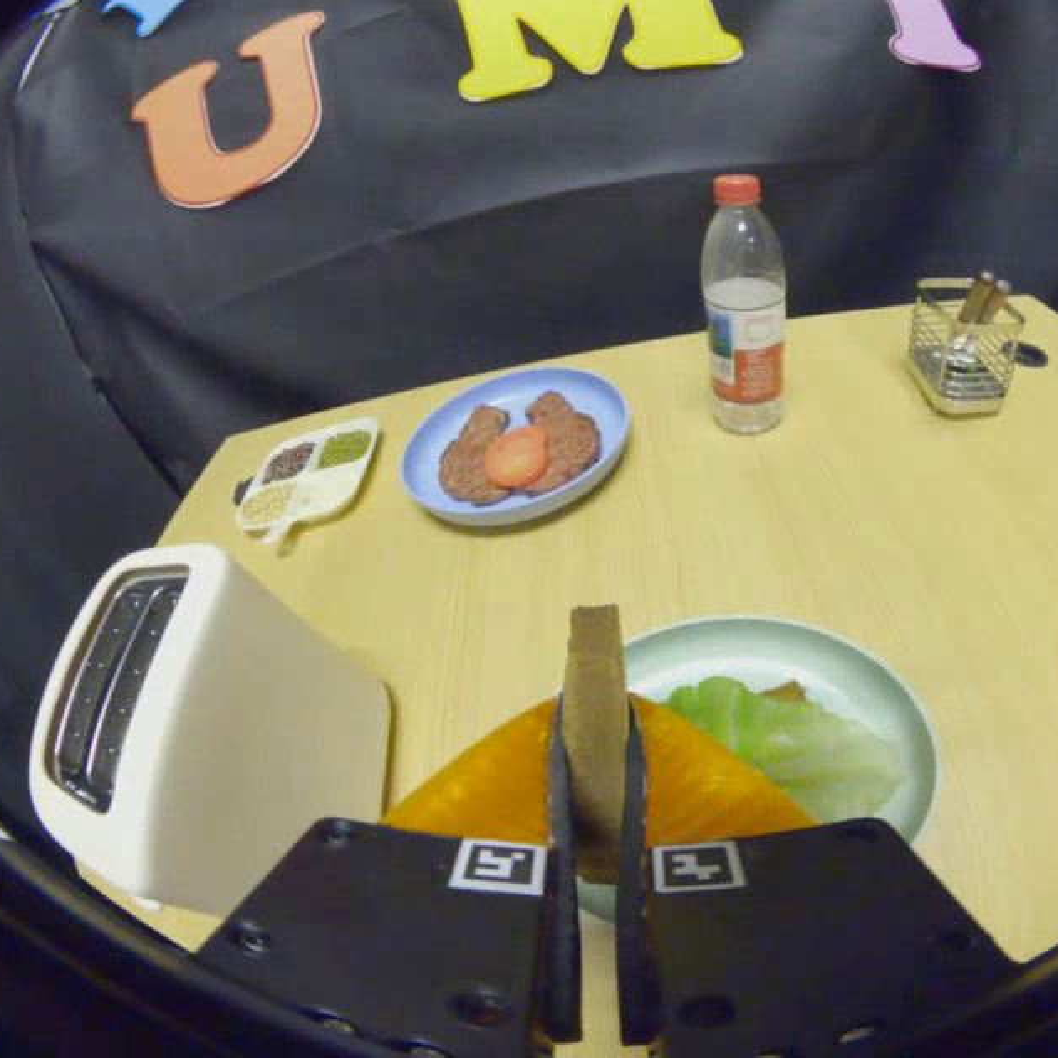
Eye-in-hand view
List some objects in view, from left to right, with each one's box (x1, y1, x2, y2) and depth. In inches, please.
1. white divided sauce dish: [236, 417, 379, 547], 18.6 in
2. blue plate: [401, 367, 630, 526], 20.1 in
3. brown meat patty: [439, 404, 510, 505], 17.7 in
4. red tomato slice: [483, 424, 548, 490], 17.2 in
5. brown meat patty: [525, 392, 600, 496], 17.9 in
6. light green plate: [578, 617, 939, 922], 9.7 in
7. green lettuce leaf: [664, 676, 902, 822], 7.6 in
8. clear plastic bottle: [701, 174, 786, 434], 13.9 in
9. metal wire basket: [907, 278, 1024, 416], 15.1 in

